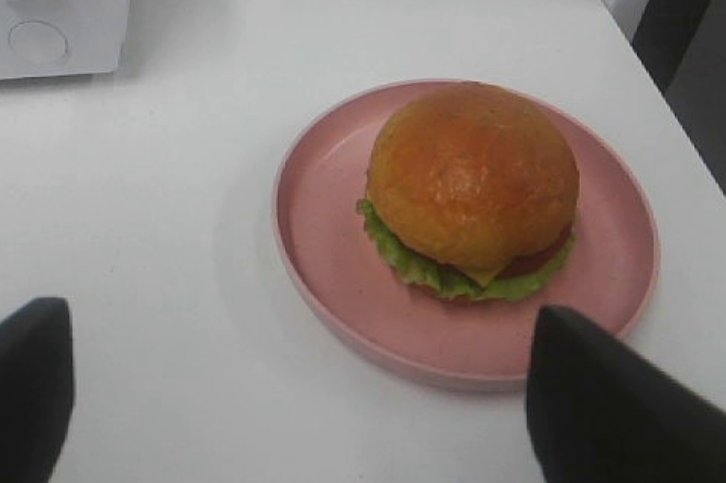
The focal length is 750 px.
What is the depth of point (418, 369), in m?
0.34
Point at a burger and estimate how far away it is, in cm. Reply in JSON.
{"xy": [473, 187], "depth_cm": 32.0}
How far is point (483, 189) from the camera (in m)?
0.32
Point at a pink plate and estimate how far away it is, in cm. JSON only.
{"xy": [329, 254], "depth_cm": 40.5}
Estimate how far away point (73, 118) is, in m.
0.51
